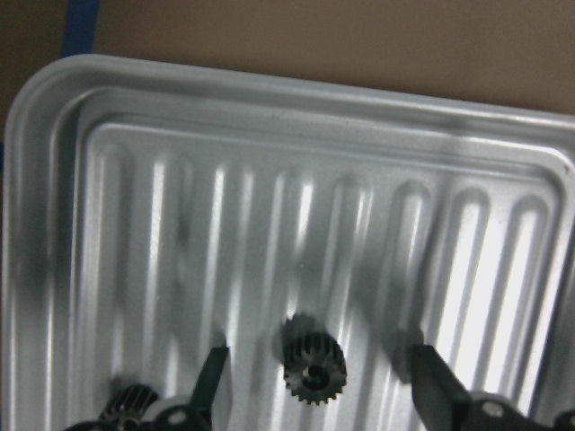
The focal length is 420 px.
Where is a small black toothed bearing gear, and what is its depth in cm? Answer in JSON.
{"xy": [314, 363], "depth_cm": 14.2}
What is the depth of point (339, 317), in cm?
15.1
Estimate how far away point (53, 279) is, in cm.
14.8
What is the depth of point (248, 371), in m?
0.155
